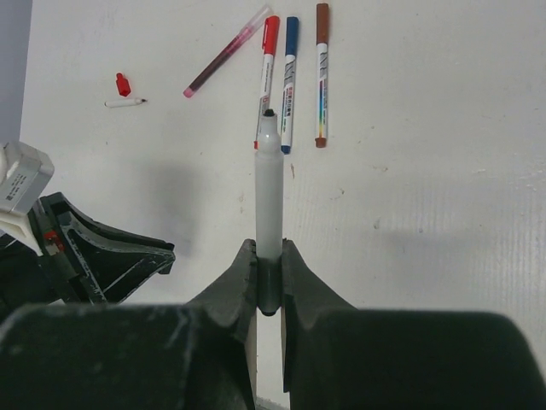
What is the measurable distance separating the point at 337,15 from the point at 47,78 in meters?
0.559

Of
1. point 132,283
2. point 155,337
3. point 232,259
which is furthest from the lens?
point 232,259

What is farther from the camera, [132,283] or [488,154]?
[132,283]

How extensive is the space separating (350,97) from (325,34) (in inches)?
2.66

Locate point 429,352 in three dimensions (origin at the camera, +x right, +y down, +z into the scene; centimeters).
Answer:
(1.5, 1.4, 3.2)

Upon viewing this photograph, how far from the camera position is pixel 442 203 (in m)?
0.263

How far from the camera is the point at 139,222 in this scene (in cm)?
44.7

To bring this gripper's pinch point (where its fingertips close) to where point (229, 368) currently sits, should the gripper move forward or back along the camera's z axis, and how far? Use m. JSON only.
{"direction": "back", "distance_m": 0.098}

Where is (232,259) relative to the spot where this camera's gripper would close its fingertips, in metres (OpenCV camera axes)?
(-0.044, 0.039, 0.215)

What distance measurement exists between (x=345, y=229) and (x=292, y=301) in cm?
23.0

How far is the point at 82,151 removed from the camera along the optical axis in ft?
1.732

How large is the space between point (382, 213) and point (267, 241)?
0.198m

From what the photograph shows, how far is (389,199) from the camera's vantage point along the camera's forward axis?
28.4 centimetres

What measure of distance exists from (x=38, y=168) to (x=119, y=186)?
25.5 centimetres

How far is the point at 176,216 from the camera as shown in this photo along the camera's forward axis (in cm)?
41.2

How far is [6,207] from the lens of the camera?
0.223 meters

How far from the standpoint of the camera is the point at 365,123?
29.8 centimetres

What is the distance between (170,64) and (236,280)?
418 mm

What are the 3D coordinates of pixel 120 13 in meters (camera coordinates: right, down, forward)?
(-0.234, -0.295, 0.499)

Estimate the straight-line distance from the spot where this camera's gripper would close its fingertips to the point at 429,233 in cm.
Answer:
17.3

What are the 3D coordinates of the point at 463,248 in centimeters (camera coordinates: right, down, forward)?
(14.6, 3.1, 25.4)

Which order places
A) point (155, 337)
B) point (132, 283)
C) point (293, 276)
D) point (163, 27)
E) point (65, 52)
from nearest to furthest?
point (155, 337), point (293, 276), point (132, 283), point (163, 27), point (65, 52)

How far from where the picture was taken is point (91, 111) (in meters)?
0.522

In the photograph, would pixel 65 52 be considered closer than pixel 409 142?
No

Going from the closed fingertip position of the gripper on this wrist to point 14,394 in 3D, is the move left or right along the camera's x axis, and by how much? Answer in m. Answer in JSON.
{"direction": "left", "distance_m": 0.022}

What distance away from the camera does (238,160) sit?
0.368 meters

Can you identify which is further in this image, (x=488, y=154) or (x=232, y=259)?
(x=232, y=259)
